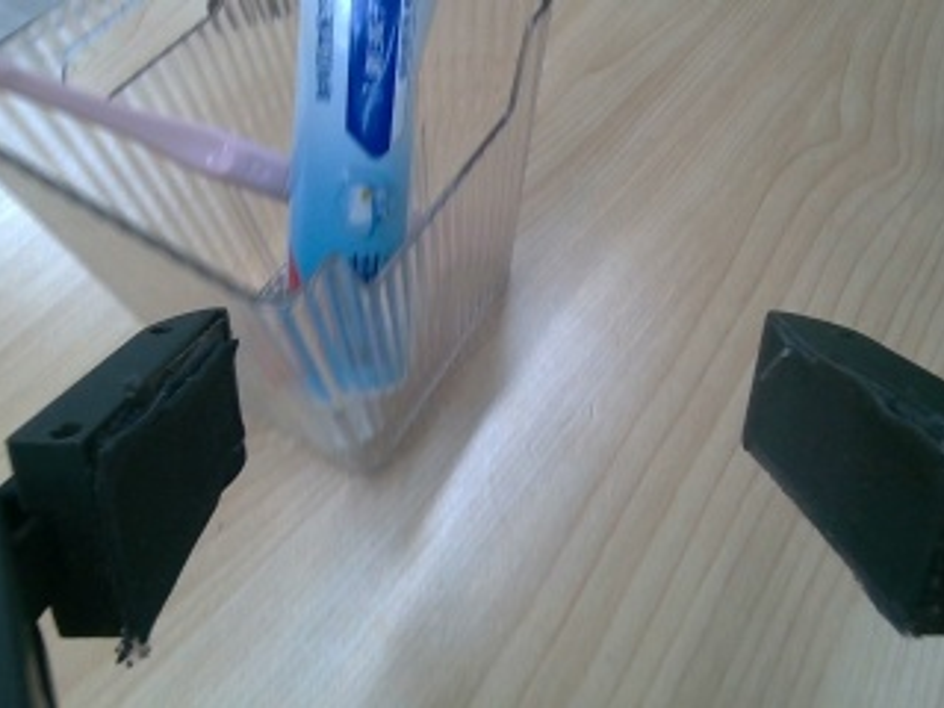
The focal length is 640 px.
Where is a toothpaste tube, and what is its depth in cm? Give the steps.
Location: (355, 36)
Edges: (296, 139), (411, 146)
Size in pixels = √((411 − 296)² + (146 − 139)²) = 115 px
Physical size ≈ 2.7 cm
Distance from the camera = focal length × physical size / size in pixels = 640 × 2.7 / 115 = 15.0 cm
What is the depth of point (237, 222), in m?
0.230
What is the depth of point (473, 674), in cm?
17.5
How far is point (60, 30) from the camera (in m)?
0.154
